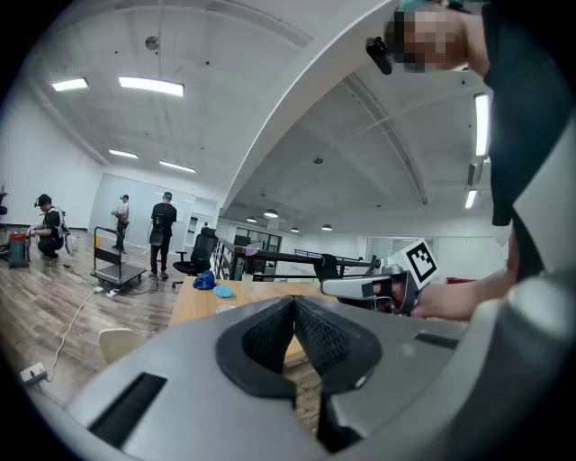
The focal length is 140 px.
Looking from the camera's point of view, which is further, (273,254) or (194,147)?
(194,147)

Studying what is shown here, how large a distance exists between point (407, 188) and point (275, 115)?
4.255 m

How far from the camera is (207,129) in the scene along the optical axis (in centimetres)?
289.4

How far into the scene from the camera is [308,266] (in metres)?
7.571

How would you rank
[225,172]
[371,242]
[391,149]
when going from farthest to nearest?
[371,242] > [225,172] > [391,149]

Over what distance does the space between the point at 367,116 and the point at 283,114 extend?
5.909 ft

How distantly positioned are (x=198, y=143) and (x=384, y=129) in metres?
5.016

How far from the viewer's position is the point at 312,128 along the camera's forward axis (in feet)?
7.328

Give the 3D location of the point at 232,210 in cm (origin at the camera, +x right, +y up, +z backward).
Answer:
(-269.3, 83.6, -596.7)

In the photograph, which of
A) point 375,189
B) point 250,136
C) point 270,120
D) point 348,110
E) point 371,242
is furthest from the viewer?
point 371,242

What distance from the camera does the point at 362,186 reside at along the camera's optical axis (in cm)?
373.5

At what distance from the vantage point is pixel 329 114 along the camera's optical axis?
6.185ft

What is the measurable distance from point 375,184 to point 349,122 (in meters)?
2.155

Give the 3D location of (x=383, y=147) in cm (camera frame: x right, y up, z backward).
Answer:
(193.0, 168.3, -223.5)

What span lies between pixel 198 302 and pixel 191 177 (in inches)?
238.90

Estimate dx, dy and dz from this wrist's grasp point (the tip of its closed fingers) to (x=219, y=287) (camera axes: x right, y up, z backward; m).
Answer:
(-0.435, -0.302, -0.606)

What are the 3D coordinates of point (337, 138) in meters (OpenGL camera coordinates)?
(0.930, 1.812, -2.353)

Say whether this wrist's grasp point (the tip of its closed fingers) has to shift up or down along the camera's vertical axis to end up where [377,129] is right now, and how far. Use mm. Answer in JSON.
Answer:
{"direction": "up", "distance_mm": 1862}

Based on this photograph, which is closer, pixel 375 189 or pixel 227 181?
pixel 375 189

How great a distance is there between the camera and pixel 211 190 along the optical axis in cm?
513.3

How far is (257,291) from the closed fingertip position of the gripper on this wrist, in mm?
937

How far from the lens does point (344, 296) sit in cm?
18.9

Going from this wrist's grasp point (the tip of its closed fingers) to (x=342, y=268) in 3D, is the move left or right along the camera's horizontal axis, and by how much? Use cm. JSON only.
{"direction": "right", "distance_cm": 76.9}

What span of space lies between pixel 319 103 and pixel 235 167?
3895 millimetres

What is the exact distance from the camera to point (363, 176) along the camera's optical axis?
10.841ft

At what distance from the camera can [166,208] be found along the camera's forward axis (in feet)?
6.670

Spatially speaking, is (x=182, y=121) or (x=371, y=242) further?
(x=371, y=242)
